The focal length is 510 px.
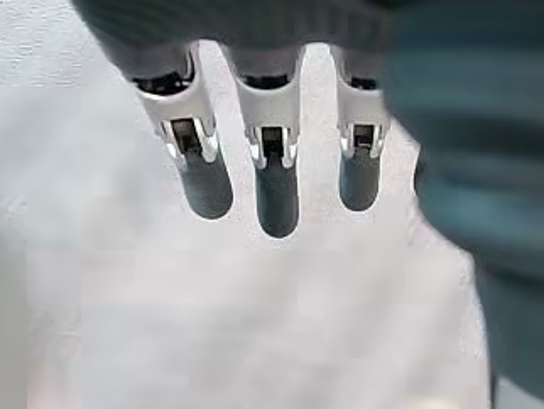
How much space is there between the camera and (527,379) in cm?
6.2

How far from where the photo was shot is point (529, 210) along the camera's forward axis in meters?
0.055

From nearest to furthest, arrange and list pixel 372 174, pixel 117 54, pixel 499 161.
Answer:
1. pixel 499 161
2. pixel 117 54
3. pixel 372 174

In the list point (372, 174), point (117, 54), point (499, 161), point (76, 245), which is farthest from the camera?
point (76, 245)

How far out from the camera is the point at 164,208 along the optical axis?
1.833 ft

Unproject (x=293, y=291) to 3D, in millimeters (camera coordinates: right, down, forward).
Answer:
(24, 98, 564)

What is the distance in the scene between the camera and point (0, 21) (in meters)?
0.585

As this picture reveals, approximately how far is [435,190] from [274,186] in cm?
11.4

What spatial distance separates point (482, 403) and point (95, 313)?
0.461 m

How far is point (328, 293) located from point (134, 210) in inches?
9.02

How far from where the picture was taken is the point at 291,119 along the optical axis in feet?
0.503

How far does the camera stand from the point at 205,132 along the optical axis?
151mm

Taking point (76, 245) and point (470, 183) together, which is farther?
point (76, 245)

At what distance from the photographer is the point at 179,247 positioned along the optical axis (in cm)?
54.9

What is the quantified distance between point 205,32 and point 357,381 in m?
0.532

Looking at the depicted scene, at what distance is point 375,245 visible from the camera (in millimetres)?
607

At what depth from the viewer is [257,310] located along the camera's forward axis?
54.8 centimetres

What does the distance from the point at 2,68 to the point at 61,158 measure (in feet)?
0.350

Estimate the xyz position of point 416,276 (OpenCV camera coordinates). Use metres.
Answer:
(0.179, 0.088, 0.610)

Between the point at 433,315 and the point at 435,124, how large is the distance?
23.24 inches

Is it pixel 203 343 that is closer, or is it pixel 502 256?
pixel 502 256

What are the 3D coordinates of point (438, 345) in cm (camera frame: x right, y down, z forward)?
(20.4, 17.1, 59.0)

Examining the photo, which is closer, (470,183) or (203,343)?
(470,183)
